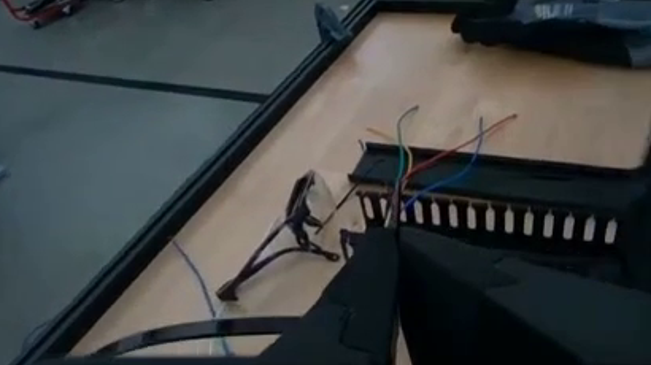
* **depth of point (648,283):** 0.207 m.
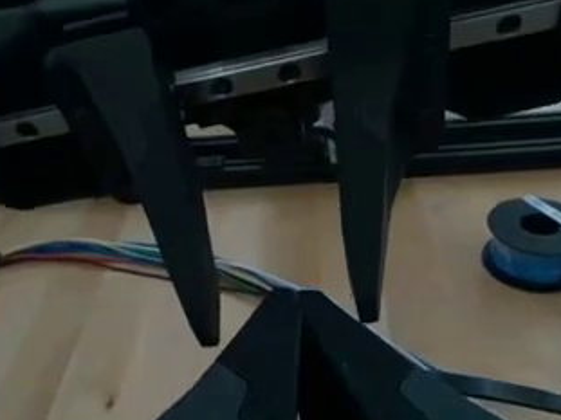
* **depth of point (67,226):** 0.521 m.
